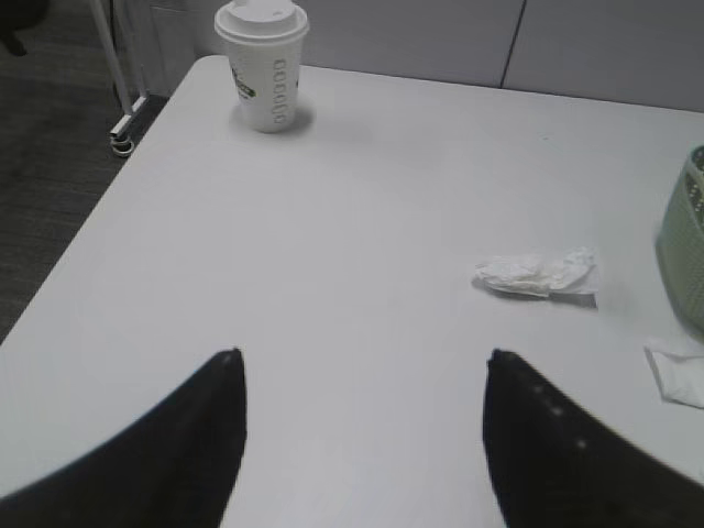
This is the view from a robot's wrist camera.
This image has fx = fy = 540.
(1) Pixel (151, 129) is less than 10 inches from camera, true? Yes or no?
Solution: no
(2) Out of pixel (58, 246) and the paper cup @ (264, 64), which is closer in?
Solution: Comparing how far pixel (58, 246) and the paper cup @ (264, 64) are from the camera, the nearer is the paper cup @ (264, 64).
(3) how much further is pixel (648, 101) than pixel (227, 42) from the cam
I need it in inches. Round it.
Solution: The distance from the camera to pixel (648, 101) exceeds that to pixel (227, 42) by 5 inches.
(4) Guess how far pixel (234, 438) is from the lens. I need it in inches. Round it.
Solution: The distance from the camera to pixel (234, 438) is 4 inches.
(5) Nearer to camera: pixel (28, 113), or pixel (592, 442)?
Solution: Out of pixel (28, 113) and pixel (592, 442), closest to the camera is pixel (592, 442).
